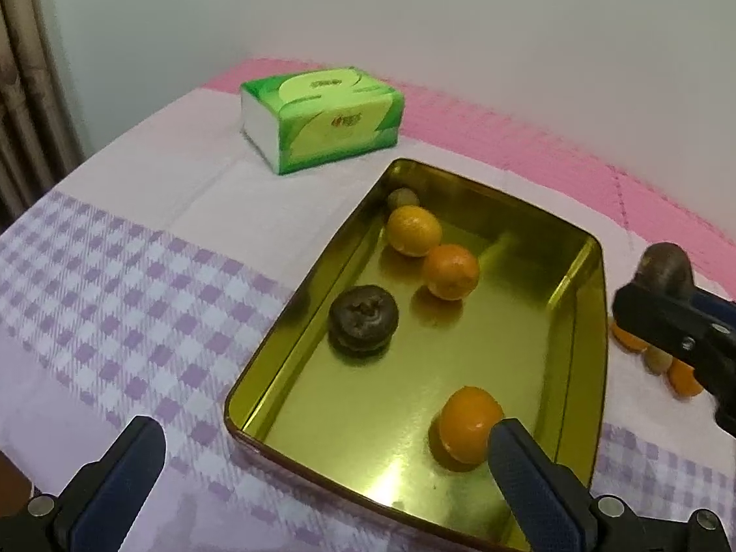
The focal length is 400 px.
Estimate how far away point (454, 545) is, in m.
0.172
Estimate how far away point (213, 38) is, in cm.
56.0
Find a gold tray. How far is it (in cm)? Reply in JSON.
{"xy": [350, 423], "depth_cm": 21.4}
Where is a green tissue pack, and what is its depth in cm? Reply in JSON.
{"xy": [311, 118], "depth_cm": 31.4}
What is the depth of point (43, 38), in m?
0.671
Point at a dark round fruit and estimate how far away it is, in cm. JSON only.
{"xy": [365, 315], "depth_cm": 22.9}
